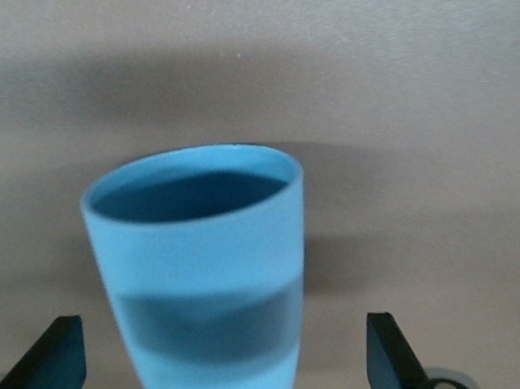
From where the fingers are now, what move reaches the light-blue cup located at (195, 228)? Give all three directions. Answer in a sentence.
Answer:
The end effector reaches the light-blue cup located at (195, 228) with its fingertips after moving 0.8 centimeters left, 3.8 centimeters up and 1.4 centimeters back.
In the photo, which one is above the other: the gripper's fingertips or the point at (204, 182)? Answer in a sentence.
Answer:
The point at (204, 182) appears above the gripper's fingertips in the photo.
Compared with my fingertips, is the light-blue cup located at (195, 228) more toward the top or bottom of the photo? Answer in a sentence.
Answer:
The light-blue cup located at (195, 228) is closer to the top edge than the fingertips.
